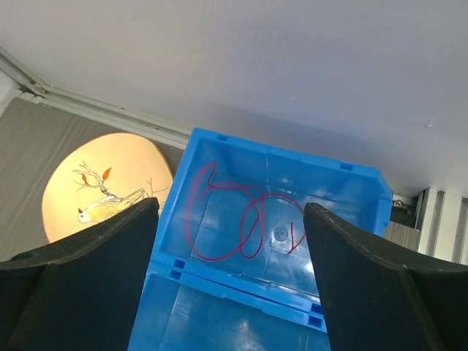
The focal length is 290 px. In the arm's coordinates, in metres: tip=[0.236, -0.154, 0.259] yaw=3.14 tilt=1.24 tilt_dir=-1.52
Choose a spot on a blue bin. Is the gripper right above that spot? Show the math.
Blue bin: pixel (241, 142)
Going straight down, the gripper lands at: (261, 254)
Error right in the picture ≈ -0.011 m
Error up in the picture ≈ 0.108 m
Picture right, in the arm's axes = (cos(yaw), sin(yaw)) = (cos(3.14), sin(3.14)) = (-1.000, 0.002)
Picture up, in the arm's axes = (-sin(yaw), cos(yaw)) = (-0.002, -1.000)
Move = error right × picture right + error up × picture up = -0.011 × (-1.000, 0.002) + 0.108 × (-0.002, -1.000) = (0.011, -0.108) m
Target = tip + move = (0.236, -0.154) + (0.011, -0.108) = (0.247, -0.262) m
Length of the move = √(0.011² + (-0.108)²) = 0.109 m
Lined up (within 0.02 m)? 0.109 ≥ 0.02, so no
